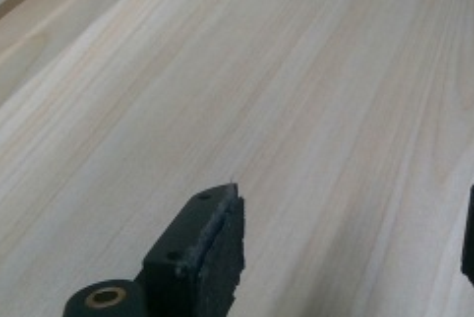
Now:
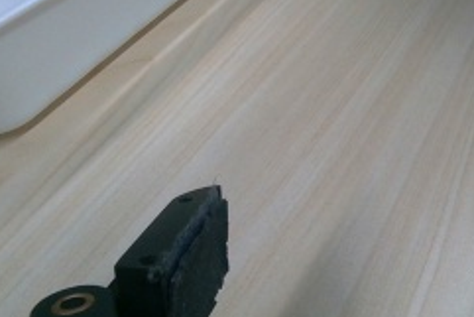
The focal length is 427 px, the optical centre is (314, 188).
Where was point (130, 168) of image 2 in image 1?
[20, 168]
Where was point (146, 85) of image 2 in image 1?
[38, 66]
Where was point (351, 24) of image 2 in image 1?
out of view
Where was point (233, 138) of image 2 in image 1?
[143, 121]
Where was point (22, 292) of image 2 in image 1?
out of view
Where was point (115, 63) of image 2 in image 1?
out of view
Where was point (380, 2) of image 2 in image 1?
out of view
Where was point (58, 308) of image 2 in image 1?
on the gripper
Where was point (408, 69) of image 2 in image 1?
[352, 20]
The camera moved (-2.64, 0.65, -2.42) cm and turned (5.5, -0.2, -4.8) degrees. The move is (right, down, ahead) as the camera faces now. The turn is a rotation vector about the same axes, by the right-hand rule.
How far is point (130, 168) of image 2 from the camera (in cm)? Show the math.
In image 1: (20, 168)
Lens distortion: small
With the camera's turn undone = (20, 168) rotated by (-5.5, 0.2, 4.8) degrees = (24, 185)
Parallax in x = 24 - 130 = -106 px
Pixels from centre = 24 - 314 = -290 px
Depth = (focal length * move right - pixels from centre * move ahead) / parallax = (427 * (-2.64) - (-290) * (-2.42)) / (-106) = (-1127.28 - 701.8) / (-106) = -1829.08 / (-106) = 17.3 cm
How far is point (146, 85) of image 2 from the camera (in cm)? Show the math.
In image 1: (38, 66)
Lens distortion: small
With the camera's turn undone = (38, 66) rotated by (-5.5, 0.2, 4.8) degrees = (56, 88)
Parallax in x = 56 - 146 = -90 px
Pixels from centre = 56 - 314 = -258 px
Depth = (focal length * move right - pixels from centre * move ahead) / parallax = (427 * (-2.64) - (-258) * (-2.42)) / (-90) = (-1127.28 - 624.36) / (-90) = -1751.64 / (-90) = 19.5 cm
